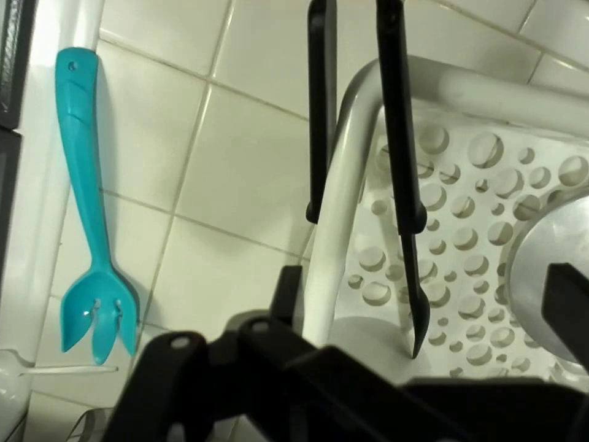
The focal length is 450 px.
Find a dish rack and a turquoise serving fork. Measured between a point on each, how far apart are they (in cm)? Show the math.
Dish rack: at (499, 145), depth ≈ 35.0 cm
Turquoise serving fork: at (97, 302), depth ≈ 38.5 cm
Difference in the image plane ≈ 35.5 cm
Depth difference = 38.5 - 35.0 = 3.5 cm
Distance = √(difference in the image plane² + depth difference²) = √(35.5² + 3.5²) = 35.7 cm
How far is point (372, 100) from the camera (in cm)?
23.1
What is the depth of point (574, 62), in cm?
33.9
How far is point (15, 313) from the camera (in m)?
0.407
